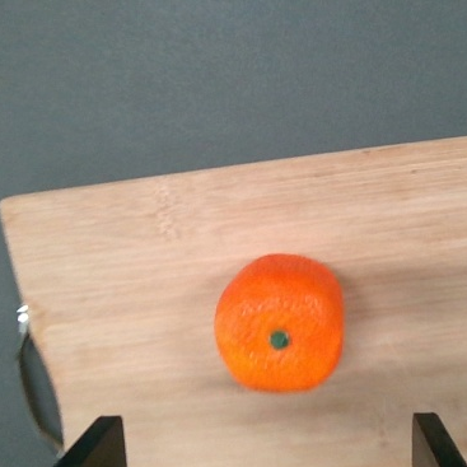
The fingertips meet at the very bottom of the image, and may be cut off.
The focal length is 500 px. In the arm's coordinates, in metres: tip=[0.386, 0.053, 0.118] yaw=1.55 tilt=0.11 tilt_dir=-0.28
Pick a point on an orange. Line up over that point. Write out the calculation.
Orange: pixel (279, 312)
Spot straight below the gripper: (282, 369)
Error right in the image ≈ -0.002 m
Error up in the image ≈ 0.026 m
Image right, in the arm's axes = (cos(yaw), sin(yaw)) = (cos(1.55), sin(1.55)) = (0.021, 1.000)
Image up, in the arm's axes = (-sin(yaw), cos(yaw)) = (-1.000, 0.021)
Move = error right * image right + error up * image up = -0.002 * (0.021, 1.000) + 0.026 * (-1.000, 0.021) = (-0.026, -0.001) m
Target = tip + move = (0.386, 0.053) + (-0.026, -0.001) = (0.360, 0.052) m
Distance to move = sqrt((-0.026)^2 + (-0.001)^2) = 0.026 m
Lined up to begin with (within 0.02 m)? 0.026 >= 0.02, so no
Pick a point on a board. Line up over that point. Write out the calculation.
Board: pixel (466, 247)
Spot straight below the gripper: (282, 369)
Error right in the image ≈ 0.097 m
Error up in the image ≈ 0.047 m
Image right, in the arm's axes = (cos(yaw), sin(yaw)) = (cos(1.55), sin(1.55)) = (0.021, 1.000)
Image up, in the arm's axes = (-sin(yaw), cos(yaw)) = (-1.000, 0.021)
Move = error right * image right + error up * image up = 0.097 * (0.021, 1.000) + 0.047 * (-1.000, 0.021) = (-0.045, 0.098) m
Target = tip + move = (0.386, 0.053) + (-0.045, 0.098) = (0.341, 0.151) m
Distance to move = sqrt((-0.045)^2 + 0.098^2) = 0.108 m
Lined up to begin with (within 0.02 m)? 0.108 >= 0.02, so no
